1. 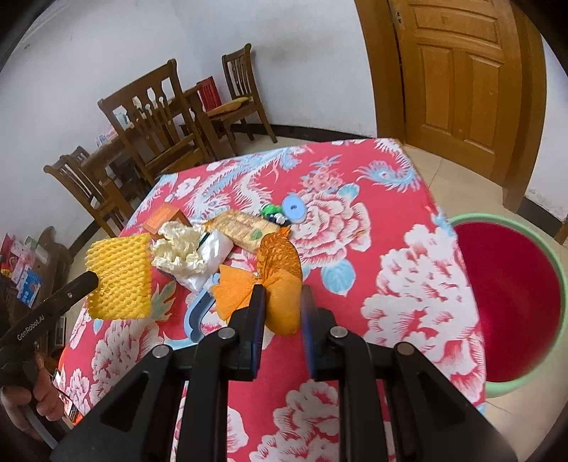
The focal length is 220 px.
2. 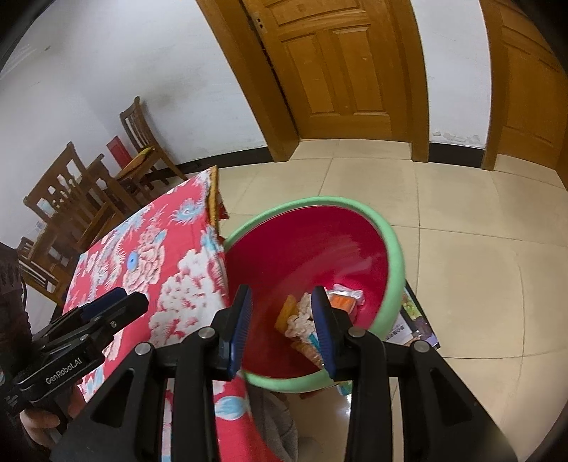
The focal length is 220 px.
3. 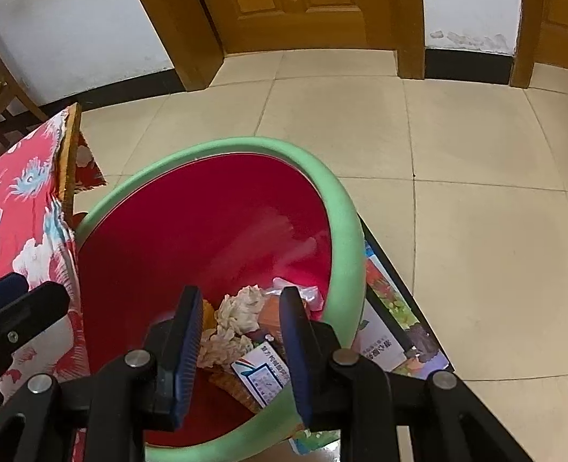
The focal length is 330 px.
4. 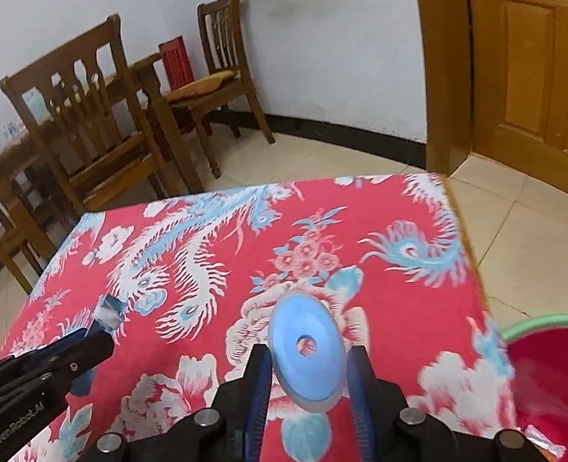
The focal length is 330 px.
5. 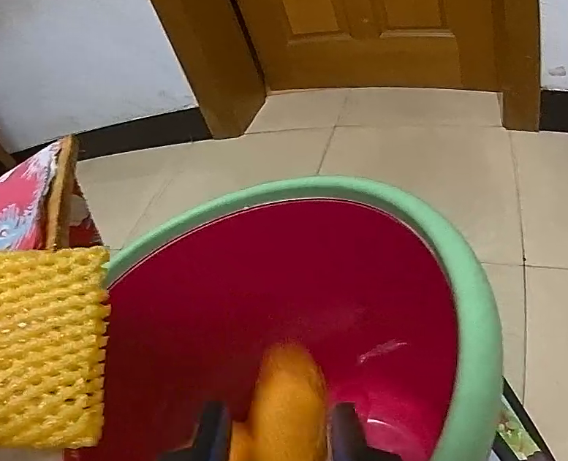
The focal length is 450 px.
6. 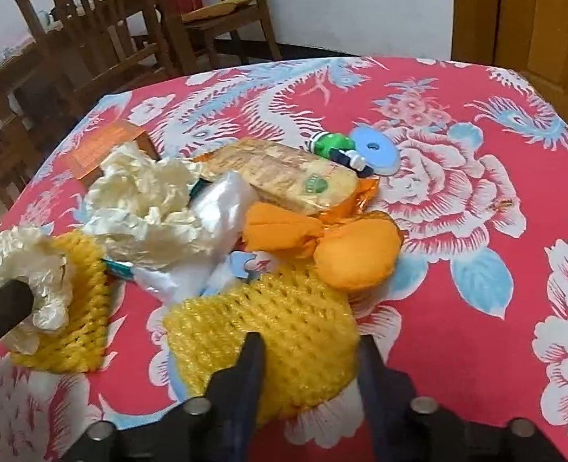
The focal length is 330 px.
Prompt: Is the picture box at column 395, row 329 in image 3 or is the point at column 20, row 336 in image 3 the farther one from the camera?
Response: Looking at the picture box at column 395, row 329 in image 3 and the point at column 20, row 336 in image 3, the one further back is the picture box at column 395, row 329 in image 3.

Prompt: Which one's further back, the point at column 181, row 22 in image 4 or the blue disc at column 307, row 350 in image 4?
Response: Checking the point at column 181, row 22 in image 4 against the blue disc at column 307, row 350 in image 4, the farther from the camera turns out to be the point at column 181, row 22 in image 4.

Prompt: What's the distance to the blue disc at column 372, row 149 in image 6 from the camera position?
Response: The camera is separated from the blue disc at column 372, row 149 in image 6 by 21.2 centimetres.

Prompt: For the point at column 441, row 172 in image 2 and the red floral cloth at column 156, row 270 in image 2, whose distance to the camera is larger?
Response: Checking the point at column 441, row 172 in image 2 against the red floral cloth at column 156, row 270 in image 2, the farther from the camera turns out to be the point at column 441, row 172 in image 2.

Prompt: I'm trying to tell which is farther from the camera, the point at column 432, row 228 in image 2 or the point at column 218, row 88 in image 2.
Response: Between the point at column 218, row 88 in image 2 and the point at column 432, row 228 in image 2, the one that lies farther from the camera is the point at column 218, row 88 in image 2.

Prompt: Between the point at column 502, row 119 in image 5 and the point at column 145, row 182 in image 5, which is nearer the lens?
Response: Comparing the point at column 145, row 182 in image 5 with the point at column 502, row 119 in image 5, the nearer to the camera is the point at column 502, row 119 in image 5.

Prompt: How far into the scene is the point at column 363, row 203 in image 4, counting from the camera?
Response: In camera coordinates, the point at column 363, row 203 in image 4 has a depth of 34.3 centimetres.

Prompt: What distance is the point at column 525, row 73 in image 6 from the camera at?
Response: The image puts the point at column 525, row 73 in image 6 at a depth of 101.1 centimetres.

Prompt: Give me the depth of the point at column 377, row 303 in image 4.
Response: The depth of the point at column 377, row 303 in image 4 is 24.2 centimetres.

